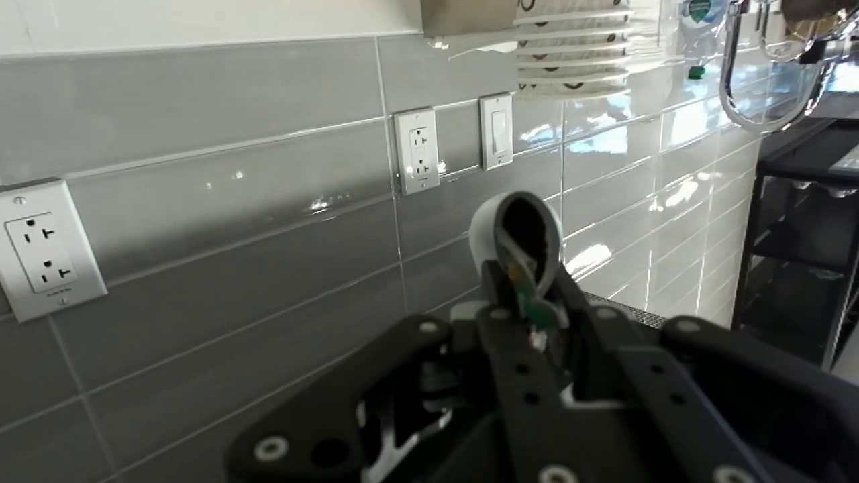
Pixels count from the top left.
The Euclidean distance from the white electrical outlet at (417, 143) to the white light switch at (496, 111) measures 16.8cm.
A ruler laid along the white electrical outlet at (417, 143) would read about 11.2cm.
